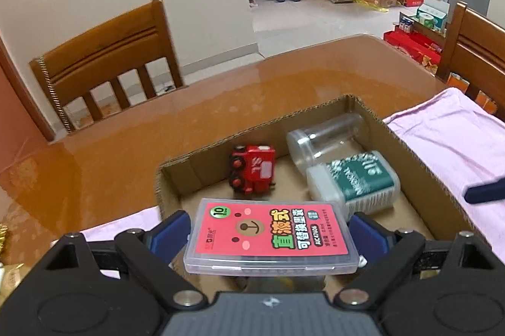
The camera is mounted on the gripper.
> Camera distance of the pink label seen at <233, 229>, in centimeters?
The depth is 13.7cm.
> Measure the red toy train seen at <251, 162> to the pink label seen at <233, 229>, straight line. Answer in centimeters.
Around 16.3cm, point to point.
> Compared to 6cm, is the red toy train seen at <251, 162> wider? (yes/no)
no
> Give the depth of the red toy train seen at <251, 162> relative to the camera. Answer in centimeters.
The depth is 29.8cm.
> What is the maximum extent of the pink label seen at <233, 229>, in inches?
around 2.8in
